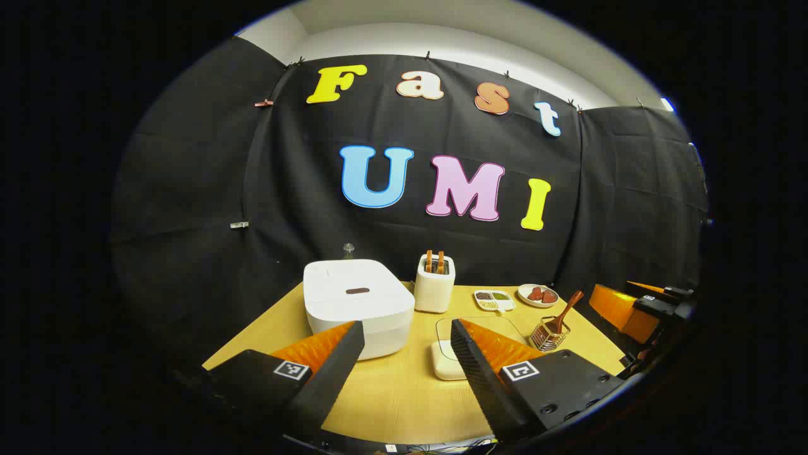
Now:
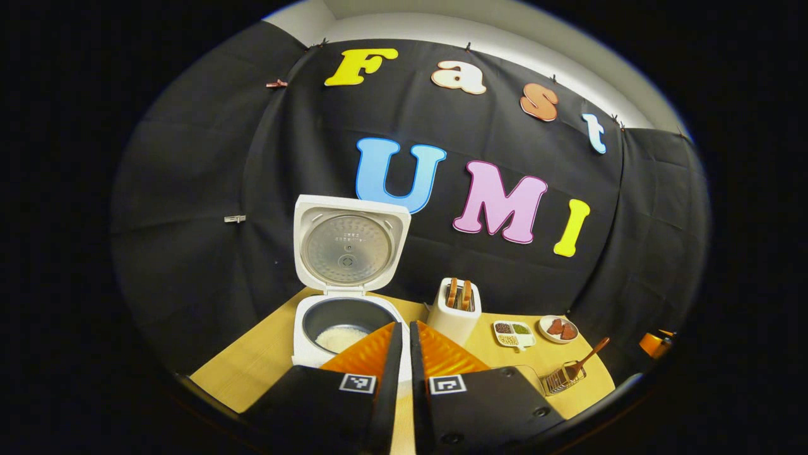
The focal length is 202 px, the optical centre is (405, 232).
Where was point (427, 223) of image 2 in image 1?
[404, 211]
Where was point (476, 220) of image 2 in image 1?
[446, 205]
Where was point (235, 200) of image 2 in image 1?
[238, 209]
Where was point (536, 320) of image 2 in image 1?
[516, 289]
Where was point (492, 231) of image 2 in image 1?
[461, 212]
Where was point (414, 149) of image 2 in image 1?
[387, 151]
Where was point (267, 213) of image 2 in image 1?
[267, 218]
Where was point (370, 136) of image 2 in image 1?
[350, 145]
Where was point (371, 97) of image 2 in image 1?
[347, 110]
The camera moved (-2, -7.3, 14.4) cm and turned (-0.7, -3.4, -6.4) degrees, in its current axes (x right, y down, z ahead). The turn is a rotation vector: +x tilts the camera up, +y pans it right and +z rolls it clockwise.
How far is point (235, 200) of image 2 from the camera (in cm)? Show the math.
In image 1: (238, 209)
Lens distortion: too large to triangulate
Depth ≈ 61.4 cm
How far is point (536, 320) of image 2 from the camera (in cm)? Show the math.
In image 1: (516, 289)
Lens distortion: too large to triangulate
Depth ≈ 64.8 cm
